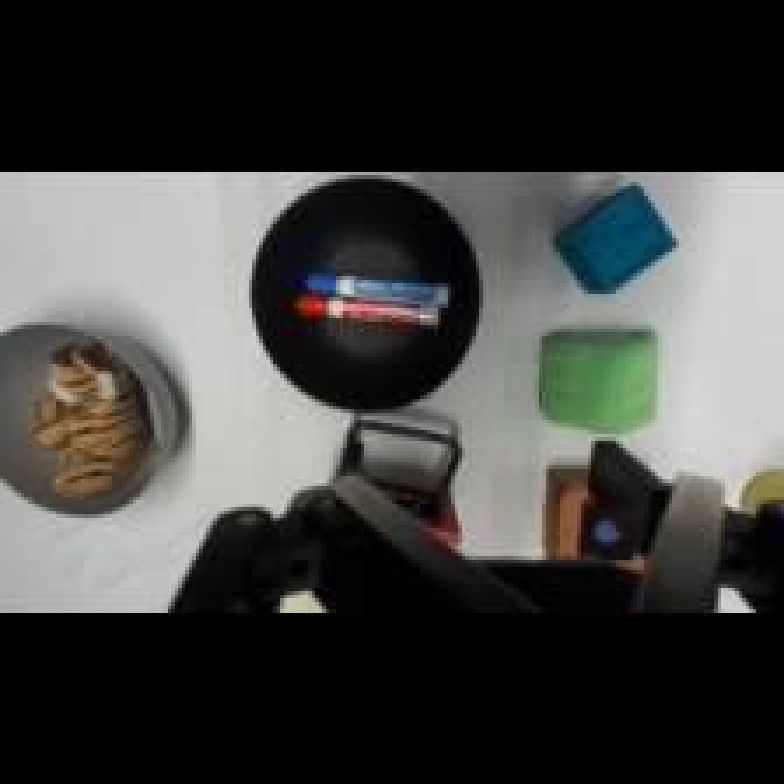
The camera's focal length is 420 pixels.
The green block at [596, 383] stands 4.9 cm high.
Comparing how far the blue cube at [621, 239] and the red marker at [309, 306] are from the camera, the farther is the red marker.
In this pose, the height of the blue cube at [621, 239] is 5.0 cm.
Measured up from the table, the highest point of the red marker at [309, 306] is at 2.4 cm.
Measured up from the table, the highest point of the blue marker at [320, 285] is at 2.8 cm.
